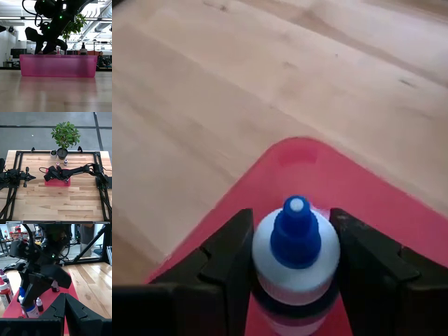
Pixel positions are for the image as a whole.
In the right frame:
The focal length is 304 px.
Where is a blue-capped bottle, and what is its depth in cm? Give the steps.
Position in the image: (295, 245)
Endpoints: (255, 265), (337, 265)
Apparent span = 337 - 255 = 82 px
Actual span: about 2.3 cm
Depth = focal length * actual span / apparent span = 304 * 2.3 / 82 = 8.5 cm
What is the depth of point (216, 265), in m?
0.066
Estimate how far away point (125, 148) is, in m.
0.241
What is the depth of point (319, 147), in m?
0.143
